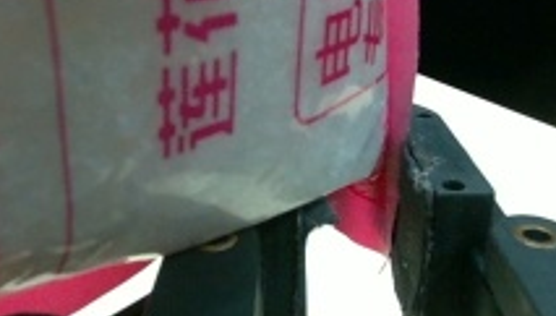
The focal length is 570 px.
What's the extra depth of the point at <434, 220> beyond the translucent plastic bag @ <43, 30>? Answer: ~27 mm
Based on this photo, what's the distance between the translucent plastic bag @ <43, 30> and the point at <262, 24>? Answer: ~22 mm
How far from the camera would you say the point at <340, 92> is? Answer: ~72 mm
camera to the point at <144, 231> distance pls Answer: ~66 mm
How far off is the point at <486, 197> from whoever took this picture? Answer: ~75 mm
Depth of the point at <314, 14> from the viewer? Answer: ~63 mm
For this image, determine the depth of the point at <371, 82>. Answer: ~76 mm
